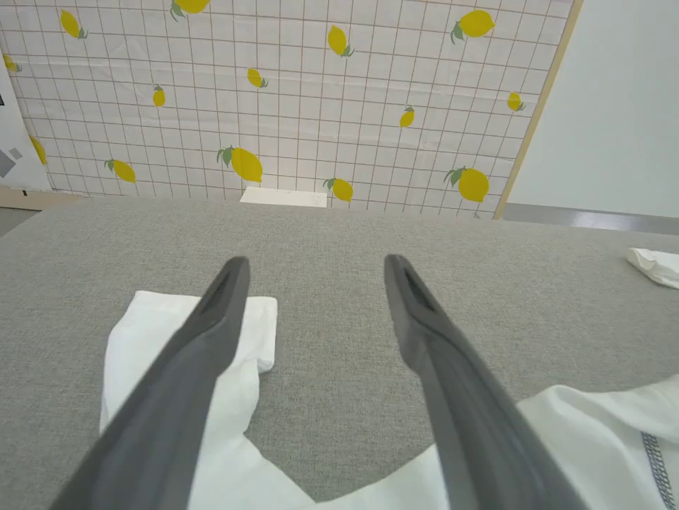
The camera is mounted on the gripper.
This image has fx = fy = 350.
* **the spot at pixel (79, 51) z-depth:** 69.3 centimeters
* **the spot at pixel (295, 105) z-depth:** 79.1 centimeters
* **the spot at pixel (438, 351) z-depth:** 8.4 centimeters
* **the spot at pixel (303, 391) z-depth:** 21.1 centimeters
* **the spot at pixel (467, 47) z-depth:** 73.6 centimeters
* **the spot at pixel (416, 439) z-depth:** 19.7 centimeters
